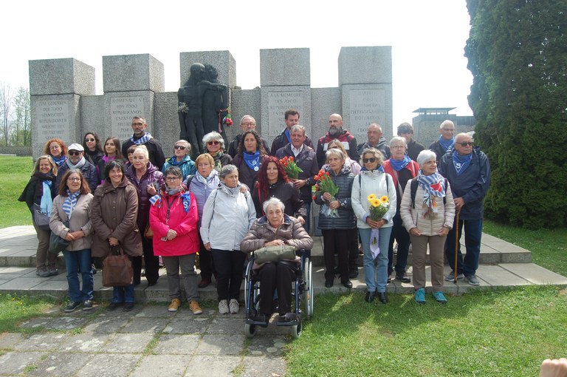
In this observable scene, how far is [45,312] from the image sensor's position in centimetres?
448

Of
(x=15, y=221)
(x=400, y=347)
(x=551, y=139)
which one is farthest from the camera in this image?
(x=15, y=221)

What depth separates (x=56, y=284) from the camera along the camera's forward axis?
5.09 metres

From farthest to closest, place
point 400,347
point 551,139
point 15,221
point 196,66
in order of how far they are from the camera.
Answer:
point 15,221 > point 551,139 > point 196,66 > point 400,347

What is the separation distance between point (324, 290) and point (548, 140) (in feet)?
21.3

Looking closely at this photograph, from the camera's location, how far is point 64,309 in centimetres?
450

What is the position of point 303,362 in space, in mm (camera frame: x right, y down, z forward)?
(154, 1371, 3182)

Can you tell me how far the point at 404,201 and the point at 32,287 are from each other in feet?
15.1

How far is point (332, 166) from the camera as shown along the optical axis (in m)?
4.55

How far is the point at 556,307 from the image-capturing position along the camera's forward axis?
4160 mm

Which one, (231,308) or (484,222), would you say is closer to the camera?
(231,308)

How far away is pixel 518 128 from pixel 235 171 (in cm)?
700

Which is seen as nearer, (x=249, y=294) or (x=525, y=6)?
(x=249, y=294)

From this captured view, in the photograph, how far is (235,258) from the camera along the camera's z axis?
4348mm

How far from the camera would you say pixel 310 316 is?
3.93 metres

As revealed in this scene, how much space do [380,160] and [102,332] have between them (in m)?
3.31

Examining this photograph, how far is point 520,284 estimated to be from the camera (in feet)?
15.4

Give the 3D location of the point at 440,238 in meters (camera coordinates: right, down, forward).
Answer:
(1.70, 0.54, 4.38)

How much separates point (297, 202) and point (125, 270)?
6.50 ft

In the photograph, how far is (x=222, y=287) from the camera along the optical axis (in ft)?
14.3

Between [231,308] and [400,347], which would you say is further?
[231,308]

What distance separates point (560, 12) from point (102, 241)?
9.38 meters

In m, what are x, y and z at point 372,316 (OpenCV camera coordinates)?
(0.89, 1.28, 4.04)
